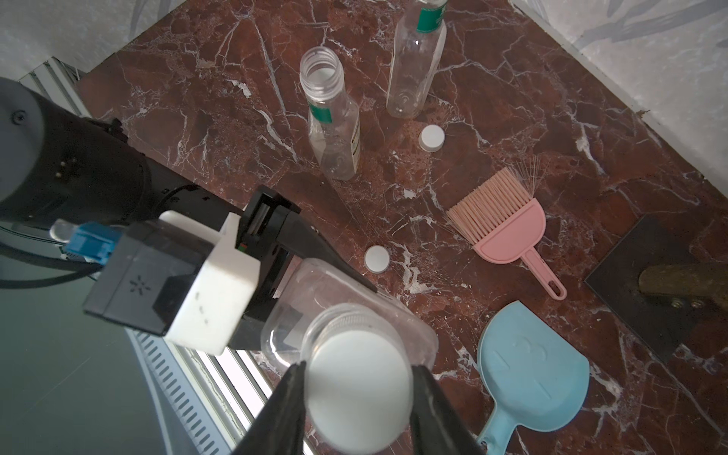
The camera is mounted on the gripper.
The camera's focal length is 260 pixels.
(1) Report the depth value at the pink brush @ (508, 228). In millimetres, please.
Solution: About 396 millimetres from the camera.
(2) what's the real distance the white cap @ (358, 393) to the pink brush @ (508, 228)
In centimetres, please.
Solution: They're about 39.3 centimetres apart.
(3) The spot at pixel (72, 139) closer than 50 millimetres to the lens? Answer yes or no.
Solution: No.
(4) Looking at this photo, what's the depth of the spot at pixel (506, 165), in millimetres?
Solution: About 417 millimetres from the camera.
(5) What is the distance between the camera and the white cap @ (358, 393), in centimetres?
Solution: The white cap @ (358, 393) sits about 8.6 centimetres away.
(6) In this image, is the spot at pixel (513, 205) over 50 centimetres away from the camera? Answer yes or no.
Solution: No.
